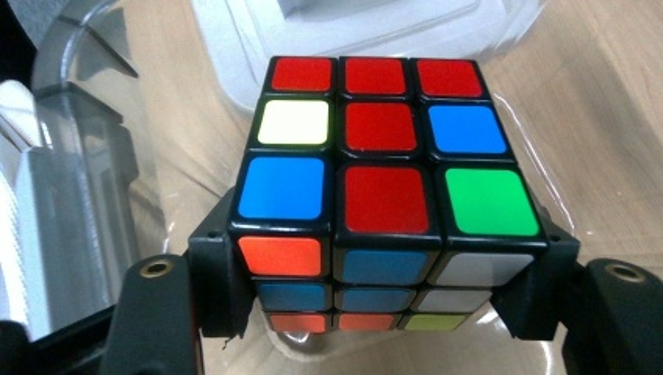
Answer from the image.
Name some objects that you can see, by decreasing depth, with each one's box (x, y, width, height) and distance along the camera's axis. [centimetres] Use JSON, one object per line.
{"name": "clear plastic container", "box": [192, 0, 354, 112], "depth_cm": 24.4}
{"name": "clear plastic container", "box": [33, 0, 630, 373], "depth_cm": 22.7}

